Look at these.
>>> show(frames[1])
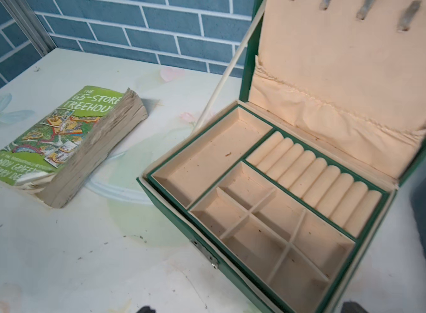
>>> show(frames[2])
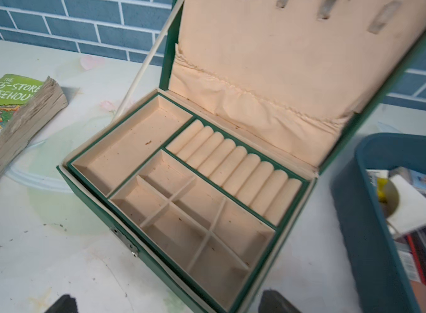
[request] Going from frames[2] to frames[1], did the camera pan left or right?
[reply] Left
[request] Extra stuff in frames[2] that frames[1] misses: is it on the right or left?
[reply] Right
